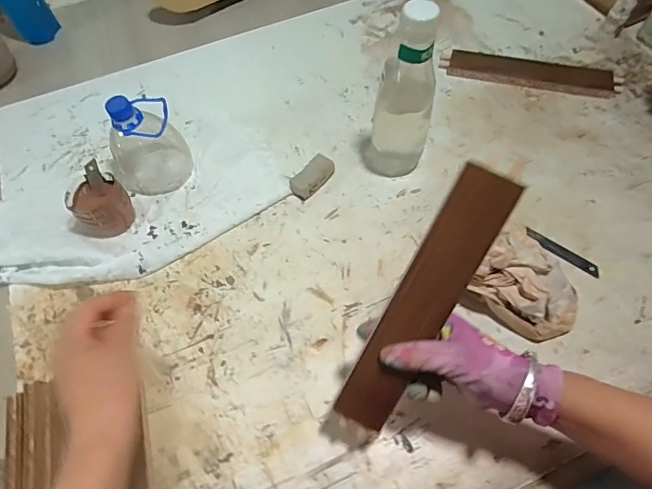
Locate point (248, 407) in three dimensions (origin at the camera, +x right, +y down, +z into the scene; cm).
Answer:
(-8.7, 18.3, 47.0)

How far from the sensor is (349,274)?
0.55 meters

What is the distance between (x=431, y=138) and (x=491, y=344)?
396mm

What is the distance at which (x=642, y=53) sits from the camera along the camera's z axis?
0.74 metres

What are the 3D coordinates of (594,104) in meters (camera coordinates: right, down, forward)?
(0.430, -0.225, 0.682)

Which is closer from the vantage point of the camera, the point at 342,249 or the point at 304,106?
the point at 342,249

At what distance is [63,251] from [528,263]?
1.933ft

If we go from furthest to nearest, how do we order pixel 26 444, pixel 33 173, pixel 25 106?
pixel 25 106
pixel 33 173
pixel 26 444

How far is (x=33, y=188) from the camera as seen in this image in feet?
2.10

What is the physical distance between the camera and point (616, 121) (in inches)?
26.50

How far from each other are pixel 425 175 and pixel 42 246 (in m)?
0.55

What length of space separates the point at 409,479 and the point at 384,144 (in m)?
0.41

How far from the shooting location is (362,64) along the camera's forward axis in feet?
2.50

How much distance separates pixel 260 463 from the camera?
0.44 meters

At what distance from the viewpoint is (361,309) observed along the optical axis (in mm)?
520

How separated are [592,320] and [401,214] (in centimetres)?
26.5

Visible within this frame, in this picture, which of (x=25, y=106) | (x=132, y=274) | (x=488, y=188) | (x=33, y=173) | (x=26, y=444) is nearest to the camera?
(x=488, y=188)

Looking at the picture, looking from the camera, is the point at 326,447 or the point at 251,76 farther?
the point at 251,76

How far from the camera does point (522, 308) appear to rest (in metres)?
0.47

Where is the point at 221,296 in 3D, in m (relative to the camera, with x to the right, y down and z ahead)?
(-0.135, 0.067, 0.539)

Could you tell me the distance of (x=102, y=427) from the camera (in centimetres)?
29.4

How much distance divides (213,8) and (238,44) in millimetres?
123

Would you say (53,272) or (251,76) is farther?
(251,76)
